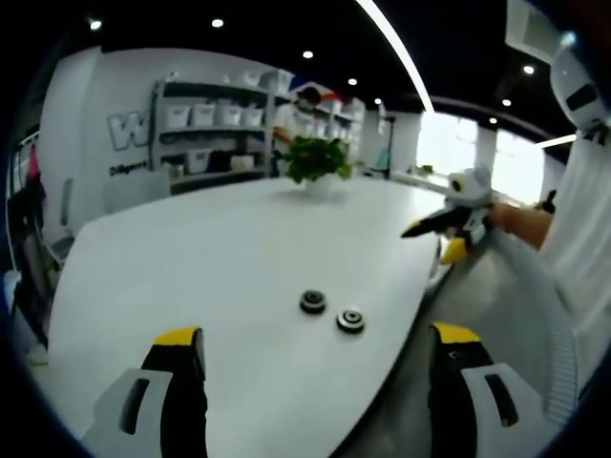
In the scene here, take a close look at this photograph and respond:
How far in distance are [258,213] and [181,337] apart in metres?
0.668

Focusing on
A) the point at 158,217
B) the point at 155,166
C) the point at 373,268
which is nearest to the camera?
the point at 373,268

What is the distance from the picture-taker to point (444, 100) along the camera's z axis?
307.1 centimetres

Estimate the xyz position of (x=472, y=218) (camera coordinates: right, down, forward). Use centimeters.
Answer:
(25.4, -2.5, 24.8)

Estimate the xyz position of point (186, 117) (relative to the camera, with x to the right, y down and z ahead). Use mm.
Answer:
(-1258, -1180, 1510)

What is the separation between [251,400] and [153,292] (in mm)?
275

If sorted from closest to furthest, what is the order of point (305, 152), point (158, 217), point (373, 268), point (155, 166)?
point (373, 268), point (158, 217), point (305, 152), point (155, 166)

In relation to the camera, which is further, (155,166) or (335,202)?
(155,166)

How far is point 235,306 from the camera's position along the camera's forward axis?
0.987 ft

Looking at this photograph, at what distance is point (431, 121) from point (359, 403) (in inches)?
223.53

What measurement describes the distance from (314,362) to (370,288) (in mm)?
194

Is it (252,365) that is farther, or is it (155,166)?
(155,166)

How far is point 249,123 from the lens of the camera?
2.099 m

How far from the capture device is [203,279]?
35.4cm

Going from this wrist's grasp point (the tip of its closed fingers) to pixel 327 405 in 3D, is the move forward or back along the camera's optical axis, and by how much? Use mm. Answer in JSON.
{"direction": "forward", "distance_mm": 52}

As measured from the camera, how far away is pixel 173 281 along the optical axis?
13.01 inches

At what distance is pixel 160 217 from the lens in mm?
634

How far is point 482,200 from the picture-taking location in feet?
0.777

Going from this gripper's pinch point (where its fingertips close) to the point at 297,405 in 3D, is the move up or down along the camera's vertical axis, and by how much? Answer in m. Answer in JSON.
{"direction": "down", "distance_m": 0.129}

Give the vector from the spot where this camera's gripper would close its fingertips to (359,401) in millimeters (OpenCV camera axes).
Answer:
(52, 133, 55)

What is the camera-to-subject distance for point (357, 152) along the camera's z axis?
4.620 meters

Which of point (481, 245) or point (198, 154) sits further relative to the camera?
point (198, 154)

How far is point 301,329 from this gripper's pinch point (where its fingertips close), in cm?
17.8

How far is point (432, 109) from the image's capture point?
11.860ft

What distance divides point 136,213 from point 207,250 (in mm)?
589

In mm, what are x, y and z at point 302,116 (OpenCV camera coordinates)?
(-84, -1066, 1614)

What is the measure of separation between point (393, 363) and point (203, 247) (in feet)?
1.562
